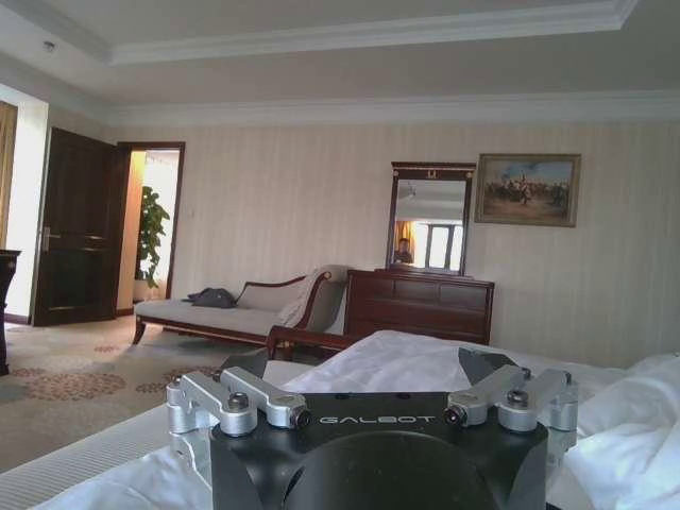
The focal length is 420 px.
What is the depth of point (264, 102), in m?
4.045
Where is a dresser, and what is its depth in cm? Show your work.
Location: (421, 303)
Opposite edges: (348, 302), (491, 310)
Apparent span = √((491 - 348)² + (310 - 302)²) = 143 px
Actual span ≈ 108.2 cm
Depth = focal length × actual span / apparent span = 420 × 108.2 / 143 = 317.8 cm
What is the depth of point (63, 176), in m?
4.040
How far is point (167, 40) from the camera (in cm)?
323.9
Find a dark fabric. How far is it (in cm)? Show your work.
Location: (214, 298)
Opposite edges: (188, 298), (233, 298)
Apparent span = 233 - 188 = 45 px
Actual span ≈ 43.7 cm
Depth = focal length × actual span / apparent span = 420 × 43.7 / 45 = 407.9 cm
